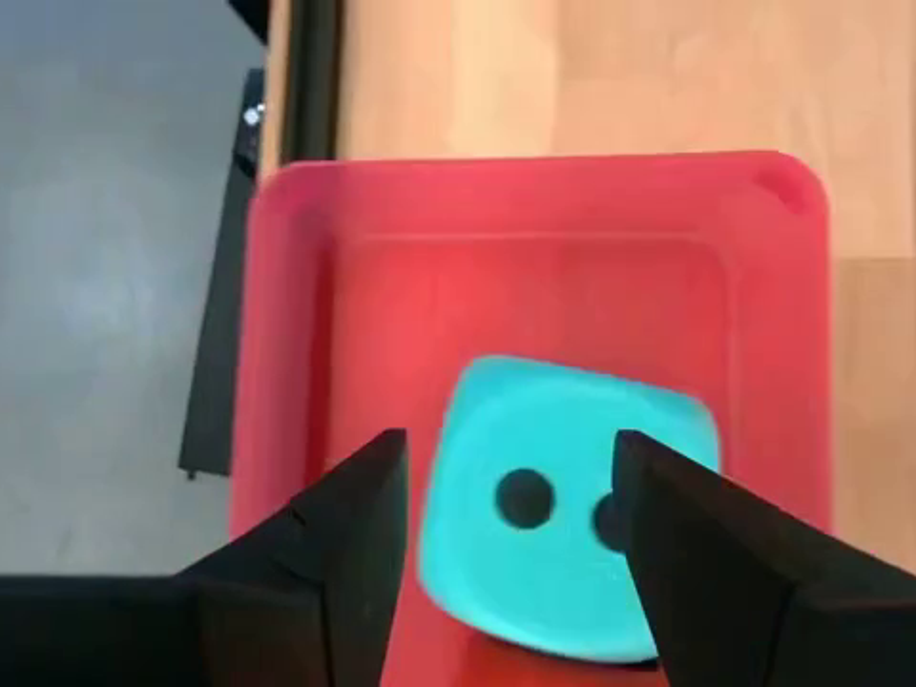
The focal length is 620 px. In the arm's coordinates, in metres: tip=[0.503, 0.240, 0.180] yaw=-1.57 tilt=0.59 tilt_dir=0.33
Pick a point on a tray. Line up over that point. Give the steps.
Tray: at (630, 268)
Spot straight below the gripper: (544, 467)
Error right in the image ≈ 0.035 m
Error up in the image ≈ 0.080 m
Image right, in the arm's axes = (cos(yaw), sin(yaw)) = (cos(-1.57), sin(-1.57)) = (0.001, -1.000)
Image up, in the arm's axes = (-sin(yaw), cos(yaw)) = (1.000, 0.001)
Move = error right × image right + error up × image up = 0.035 × (0.001, -1.000) + 0.080 × (1.000, 0.001) = (0.080, -0.035) m
New position = tip + move = (0.503, 0.240) + (0.080, -0.035) = (0.583, 0.205) m
Length of the move = √(0.080² + (-0.035)²) = 0.087 m
Lined up before the move (within 0.02 m)? 0.087 ≥ 0.02, so no
